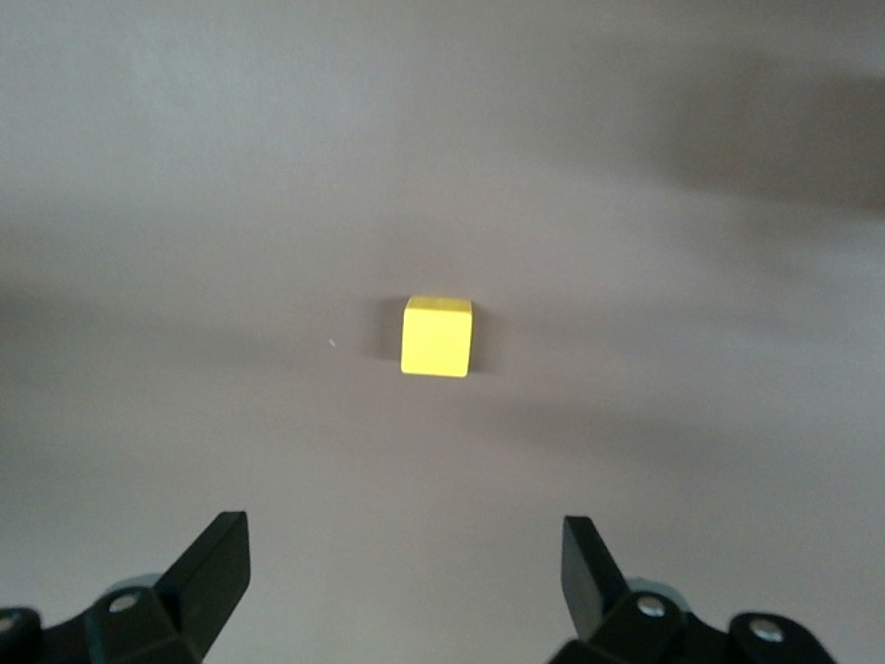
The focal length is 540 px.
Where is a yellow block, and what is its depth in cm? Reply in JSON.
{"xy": [437, 324], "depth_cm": 38.9}
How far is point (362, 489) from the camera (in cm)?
48.6
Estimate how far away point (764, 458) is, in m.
0.466
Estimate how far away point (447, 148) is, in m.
0.405
